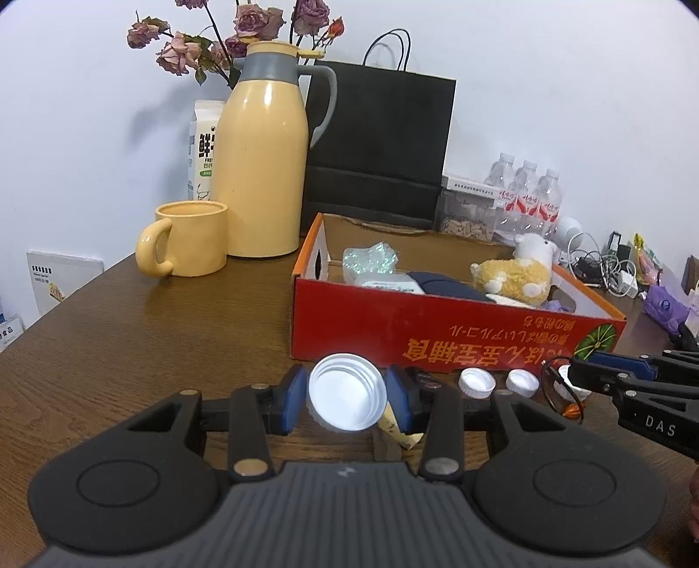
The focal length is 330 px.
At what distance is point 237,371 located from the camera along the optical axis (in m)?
0.231

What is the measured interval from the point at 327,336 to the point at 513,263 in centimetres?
27.0

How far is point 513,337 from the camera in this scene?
0.793ft

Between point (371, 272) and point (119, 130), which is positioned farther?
point (119, 130)

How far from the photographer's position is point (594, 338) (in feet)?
0.805

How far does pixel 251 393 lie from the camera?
0.318 feet

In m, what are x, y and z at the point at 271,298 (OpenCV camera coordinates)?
(-0.081, 0.007, 0.346)

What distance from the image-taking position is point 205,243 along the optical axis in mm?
358

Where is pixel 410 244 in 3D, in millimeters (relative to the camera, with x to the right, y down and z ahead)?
(88, -66, 444)

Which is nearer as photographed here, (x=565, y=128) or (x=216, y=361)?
(x=216, y=361)

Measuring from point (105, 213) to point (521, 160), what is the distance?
3.382 feet

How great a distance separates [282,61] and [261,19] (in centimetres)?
9.4

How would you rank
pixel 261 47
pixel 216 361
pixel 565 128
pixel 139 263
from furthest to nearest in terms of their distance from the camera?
pixel 565 128 > pixel 261 47 > pixel 139 263 > pixel 216 361

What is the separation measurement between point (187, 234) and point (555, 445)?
1.238 ft

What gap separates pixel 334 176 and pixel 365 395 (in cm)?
46.6

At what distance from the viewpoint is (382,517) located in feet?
0.149

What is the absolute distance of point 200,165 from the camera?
46.4 centimetres

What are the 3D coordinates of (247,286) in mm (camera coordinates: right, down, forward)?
(-115, -5, 362)

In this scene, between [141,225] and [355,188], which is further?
[141,225]

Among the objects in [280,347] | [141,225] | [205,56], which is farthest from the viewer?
[141,225]

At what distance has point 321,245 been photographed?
1.260 ft

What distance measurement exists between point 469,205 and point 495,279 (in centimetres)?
21.6

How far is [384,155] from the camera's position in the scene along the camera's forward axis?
1.728 ft
